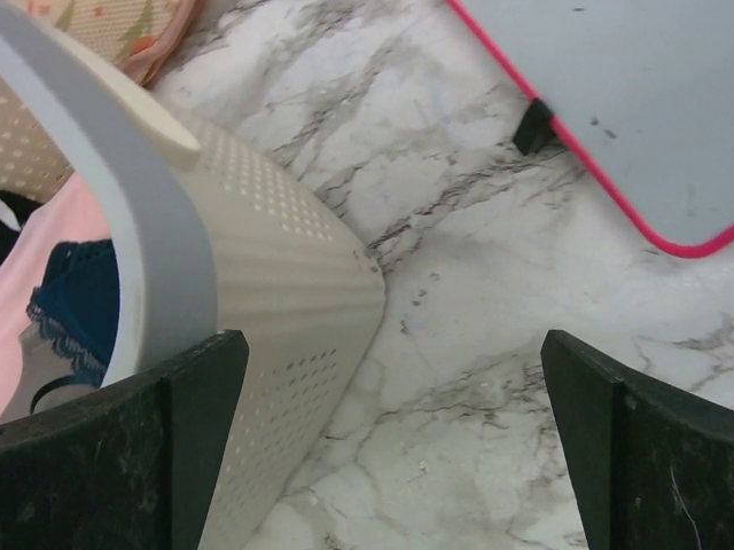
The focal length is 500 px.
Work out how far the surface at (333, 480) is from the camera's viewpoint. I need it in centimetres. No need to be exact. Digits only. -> 32
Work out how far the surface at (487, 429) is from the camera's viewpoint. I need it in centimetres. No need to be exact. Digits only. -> 28
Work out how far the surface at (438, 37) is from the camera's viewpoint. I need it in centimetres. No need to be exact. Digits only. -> 30
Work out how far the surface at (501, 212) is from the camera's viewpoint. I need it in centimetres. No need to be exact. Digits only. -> 28
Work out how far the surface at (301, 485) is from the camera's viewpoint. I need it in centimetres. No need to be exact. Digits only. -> 33
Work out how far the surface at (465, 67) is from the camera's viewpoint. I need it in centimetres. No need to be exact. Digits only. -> 29
